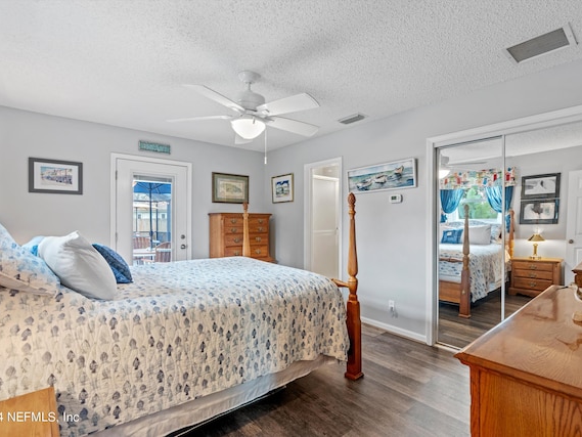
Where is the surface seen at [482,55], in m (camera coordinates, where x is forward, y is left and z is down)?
(2.19, -1.39, -1.18)

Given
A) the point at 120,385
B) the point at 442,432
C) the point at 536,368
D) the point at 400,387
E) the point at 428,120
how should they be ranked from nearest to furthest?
the point at 536,368
the point at 120,385
the point at 442,432
the point at 400,387
the point at 428,120

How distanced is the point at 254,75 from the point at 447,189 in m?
2.18

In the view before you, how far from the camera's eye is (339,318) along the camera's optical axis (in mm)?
2253

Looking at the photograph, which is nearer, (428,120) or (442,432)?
(442,432)

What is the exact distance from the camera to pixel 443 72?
243cm

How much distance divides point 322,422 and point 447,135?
272 centimetres

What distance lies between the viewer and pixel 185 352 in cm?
160

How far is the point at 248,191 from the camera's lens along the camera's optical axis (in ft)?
16.6

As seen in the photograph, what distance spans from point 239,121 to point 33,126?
8.51 feet

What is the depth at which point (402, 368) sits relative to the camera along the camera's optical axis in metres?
2.63

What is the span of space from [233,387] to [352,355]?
1067 mm

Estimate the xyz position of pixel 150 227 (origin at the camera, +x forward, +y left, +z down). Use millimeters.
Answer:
(4052, 1860, 121)

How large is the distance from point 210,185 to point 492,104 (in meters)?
3.60

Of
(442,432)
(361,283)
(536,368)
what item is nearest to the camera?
(536,368)

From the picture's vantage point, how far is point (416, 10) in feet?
5.67

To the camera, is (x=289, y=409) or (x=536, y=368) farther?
(x=289, y=409)

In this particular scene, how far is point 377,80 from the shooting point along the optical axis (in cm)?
258

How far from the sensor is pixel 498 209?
8.92 ft

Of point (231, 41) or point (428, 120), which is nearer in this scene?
point (231, 41)

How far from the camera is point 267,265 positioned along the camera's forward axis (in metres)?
2.85

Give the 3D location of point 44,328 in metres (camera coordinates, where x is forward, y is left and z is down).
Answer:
(1.30, 1.05, 0.47)

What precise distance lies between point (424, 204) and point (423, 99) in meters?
1.05
